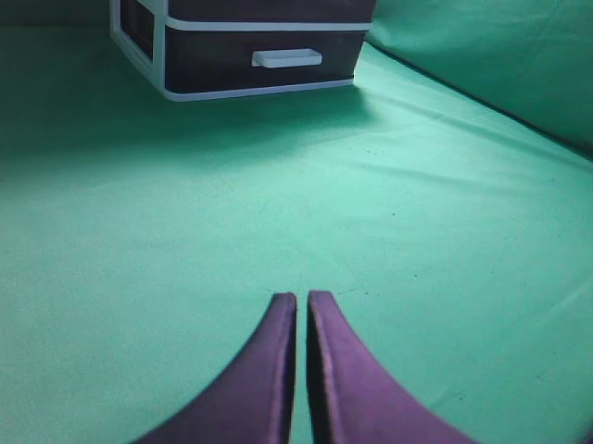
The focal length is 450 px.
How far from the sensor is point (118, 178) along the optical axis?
445 mm

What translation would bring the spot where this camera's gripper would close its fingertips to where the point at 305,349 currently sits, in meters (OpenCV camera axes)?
(0.000, 0.001, -0.015)

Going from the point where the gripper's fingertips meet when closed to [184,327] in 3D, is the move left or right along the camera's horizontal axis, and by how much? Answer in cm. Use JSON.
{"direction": "left", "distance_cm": 8.2}

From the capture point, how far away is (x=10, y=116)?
1.592 ft

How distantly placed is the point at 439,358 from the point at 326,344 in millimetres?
299

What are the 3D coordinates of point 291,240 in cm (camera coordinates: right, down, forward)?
(-0.5, 3.2, 42.4)

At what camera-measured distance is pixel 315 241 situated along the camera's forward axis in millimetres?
430

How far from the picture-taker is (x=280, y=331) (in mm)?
93

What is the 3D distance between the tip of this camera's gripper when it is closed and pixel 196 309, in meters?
0.24

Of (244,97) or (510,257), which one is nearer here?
(510,257)

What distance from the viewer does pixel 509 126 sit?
0.76m

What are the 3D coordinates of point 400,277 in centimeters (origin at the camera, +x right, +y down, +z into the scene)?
(9.5, 6.5, 41.6)

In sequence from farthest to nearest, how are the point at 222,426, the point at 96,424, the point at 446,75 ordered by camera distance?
the point at 446,75
the point at 96,424
the point at 222,426

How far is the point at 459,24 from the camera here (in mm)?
803

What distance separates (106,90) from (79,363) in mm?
385

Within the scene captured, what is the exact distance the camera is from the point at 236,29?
571mm

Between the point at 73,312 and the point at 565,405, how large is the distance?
0.37 meters

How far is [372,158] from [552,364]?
30.2 centimetres

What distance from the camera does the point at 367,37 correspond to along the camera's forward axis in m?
0.95

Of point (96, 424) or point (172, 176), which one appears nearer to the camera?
point (96, 424)

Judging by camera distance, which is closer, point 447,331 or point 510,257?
point 447,331

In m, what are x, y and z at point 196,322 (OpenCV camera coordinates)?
(-0.073, 0.085, 0.335)

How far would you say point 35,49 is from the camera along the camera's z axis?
2.016 feet

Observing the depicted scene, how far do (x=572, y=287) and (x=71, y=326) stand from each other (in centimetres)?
45.2

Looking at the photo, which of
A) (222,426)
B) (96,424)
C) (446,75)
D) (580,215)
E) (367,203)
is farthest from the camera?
(446,75)

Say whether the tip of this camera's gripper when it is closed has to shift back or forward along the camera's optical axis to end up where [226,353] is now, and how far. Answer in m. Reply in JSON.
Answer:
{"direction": "forward", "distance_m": 0.199}

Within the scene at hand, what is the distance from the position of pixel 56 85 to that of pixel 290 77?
0.31 metres
